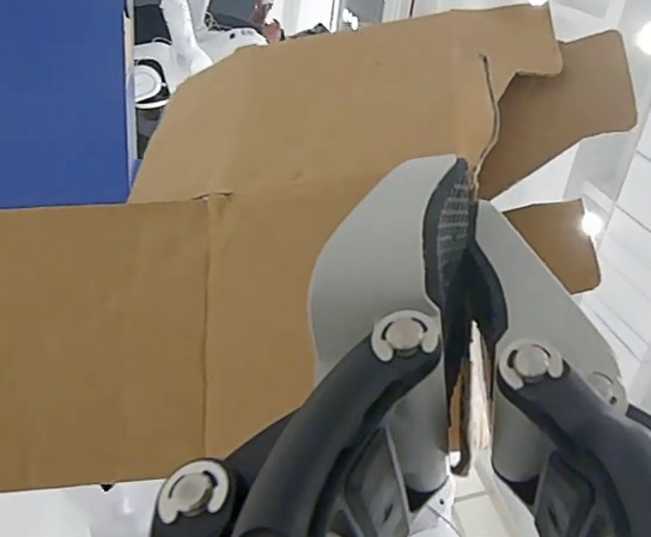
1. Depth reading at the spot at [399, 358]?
8.8 cm
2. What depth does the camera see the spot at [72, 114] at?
117.8 cm
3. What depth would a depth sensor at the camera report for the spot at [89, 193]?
126.9 cm
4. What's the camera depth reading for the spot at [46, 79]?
113.5 cm
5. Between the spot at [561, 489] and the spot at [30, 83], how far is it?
125.0 cm
